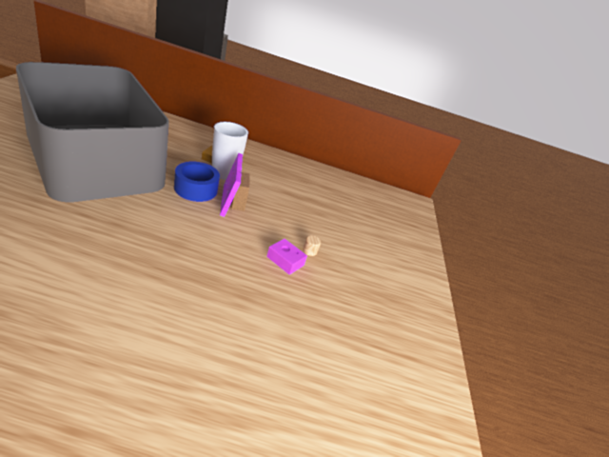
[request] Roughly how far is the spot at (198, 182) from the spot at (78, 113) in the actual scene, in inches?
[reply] 16.4 in
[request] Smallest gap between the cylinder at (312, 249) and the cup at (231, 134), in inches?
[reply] 11.4 in
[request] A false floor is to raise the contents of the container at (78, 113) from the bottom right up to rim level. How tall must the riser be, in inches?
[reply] 6.2 in
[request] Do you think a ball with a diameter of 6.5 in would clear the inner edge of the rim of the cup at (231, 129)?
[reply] No
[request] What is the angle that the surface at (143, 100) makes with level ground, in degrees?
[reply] 90 degrees
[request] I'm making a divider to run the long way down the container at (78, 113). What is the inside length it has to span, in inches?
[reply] 13.0 in
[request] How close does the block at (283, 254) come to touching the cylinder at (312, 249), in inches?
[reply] 1.3 in
